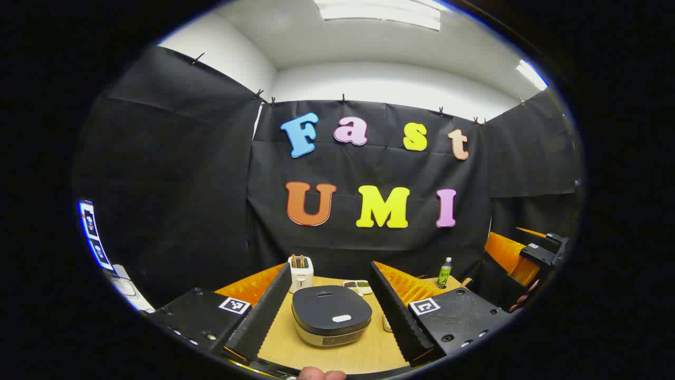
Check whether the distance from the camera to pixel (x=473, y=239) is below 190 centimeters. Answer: yes
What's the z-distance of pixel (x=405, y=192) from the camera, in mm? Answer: 976 millimeters from the camera.
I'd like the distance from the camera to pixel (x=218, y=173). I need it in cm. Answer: It's roughly 77.1 centimeters from the lens.
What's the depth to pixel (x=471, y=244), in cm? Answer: Around 81.3 centimeters.
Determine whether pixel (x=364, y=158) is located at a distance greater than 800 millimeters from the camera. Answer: yes
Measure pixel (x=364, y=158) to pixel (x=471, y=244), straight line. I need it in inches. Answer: approx 39.1 inches
